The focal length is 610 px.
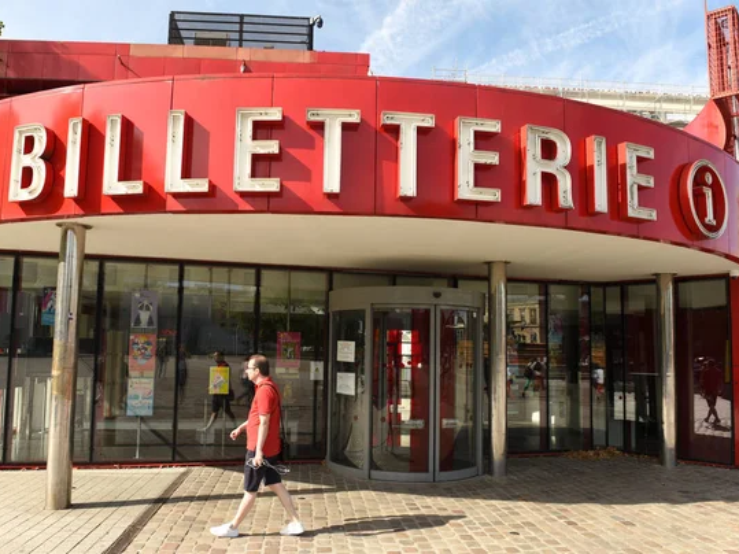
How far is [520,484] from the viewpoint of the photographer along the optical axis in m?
8.33

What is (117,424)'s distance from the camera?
8.90 meters

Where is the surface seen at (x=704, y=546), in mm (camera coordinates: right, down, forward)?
(3294, 2653, 6026)

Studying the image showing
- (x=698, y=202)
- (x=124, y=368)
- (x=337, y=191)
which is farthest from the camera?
(x=124, y=368)

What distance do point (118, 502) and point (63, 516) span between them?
63cm

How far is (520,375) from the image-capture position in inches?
416

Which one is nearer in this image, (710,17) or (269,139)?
(269,139)

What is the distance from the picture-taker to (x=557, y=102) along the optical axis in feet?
21.7

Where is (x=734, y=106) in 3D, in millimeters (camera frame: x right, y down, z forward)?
(6101, -2857, 10246)

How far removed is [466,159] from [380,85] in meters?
1.14

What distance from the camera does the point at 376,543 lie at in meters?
5.81

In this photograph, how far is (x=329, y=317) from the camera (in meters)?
9.48

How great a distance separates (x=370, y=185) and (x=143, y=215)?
7.71 ft

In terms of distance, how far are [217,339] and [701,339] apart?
8059 mm

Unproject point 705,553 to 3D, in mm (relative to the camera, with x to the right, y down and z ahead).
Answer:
(3201, 2633, 5833)

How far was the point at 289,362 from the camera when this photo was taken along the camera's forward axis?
962 cm

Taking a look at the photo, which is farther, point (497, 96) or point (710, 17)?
point (710, 17)

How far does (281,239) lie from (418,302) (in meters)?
2.13

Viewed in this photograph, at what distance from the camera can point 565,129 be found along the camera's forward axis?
6.62 m

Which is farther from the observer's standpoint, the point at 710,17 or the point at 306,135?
the point at 710,17

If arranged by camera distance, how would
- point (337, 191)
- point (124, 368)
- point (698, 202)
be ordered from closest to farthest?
point (337, 191) < point (698, 202) < point (124, 368)

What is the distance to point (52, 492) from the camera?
21.7ft

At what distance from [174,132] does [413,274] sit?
17.0 ft
